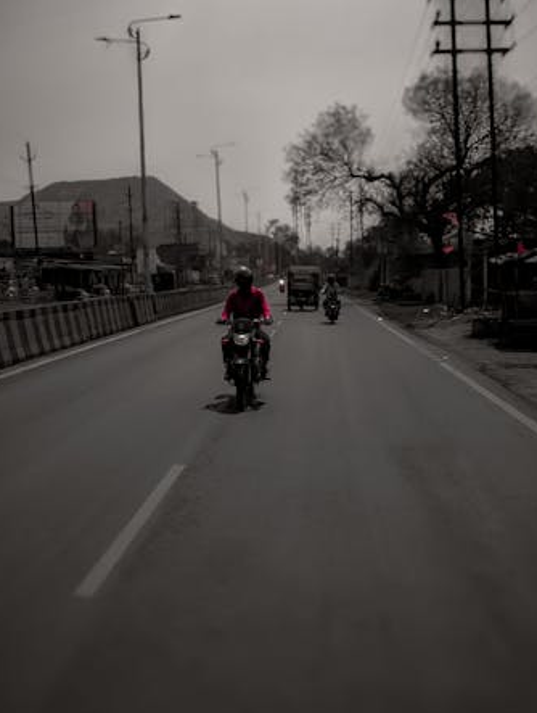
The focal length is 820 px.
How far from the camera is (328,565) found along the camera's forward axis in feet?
15.4

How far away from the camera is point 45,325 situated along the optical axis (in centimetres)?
1923

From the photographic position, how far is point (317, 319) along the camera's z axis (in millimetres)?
33663

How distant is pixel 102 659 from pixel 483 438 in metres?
5.80

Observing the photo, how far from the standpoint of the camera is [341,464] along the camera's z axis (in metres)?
7.34

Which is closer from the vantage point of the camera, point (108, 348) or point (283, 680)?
point (283, 680)

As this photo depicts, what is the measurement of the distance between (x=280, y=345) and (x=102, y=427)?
12.0 metres

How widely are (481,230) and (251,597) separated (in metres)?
63.6

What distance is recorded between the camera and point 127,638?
12.2 feet

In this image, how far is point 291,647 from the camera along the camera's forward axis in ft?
11.9

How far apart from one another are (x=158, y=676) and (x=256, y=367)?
340 inches

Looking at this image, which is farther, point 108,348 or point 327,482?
point 108,348

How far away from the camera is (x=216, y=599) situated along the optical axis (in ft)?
13.7

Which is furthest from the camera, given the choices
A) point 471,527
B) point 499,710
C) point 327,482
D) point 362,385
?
point 362,385

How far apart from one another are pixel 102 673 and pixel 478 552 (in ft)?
8.17

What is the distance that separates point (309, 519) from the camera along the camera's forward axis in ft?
18.5

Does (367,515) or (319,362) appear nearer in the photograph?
(367,515)

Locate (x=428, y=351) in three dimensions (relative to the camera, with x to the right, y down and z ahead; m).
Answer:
(3.71, -0.11, 19.08)

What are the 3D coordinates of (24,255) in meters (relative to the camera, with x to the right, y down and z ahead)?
(-23.64, -9.81, 79.86)

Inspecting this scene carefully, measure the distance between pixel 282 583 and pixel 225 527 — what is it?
1.10 metres

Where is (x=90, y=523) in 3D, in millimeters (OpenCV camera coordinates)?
(-1201, 1131, 5514)

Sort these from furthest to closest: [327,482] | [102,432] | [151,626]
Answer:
[102,432] → [327,482] → [151,626]

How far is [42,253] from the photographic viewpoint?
79.1 metres
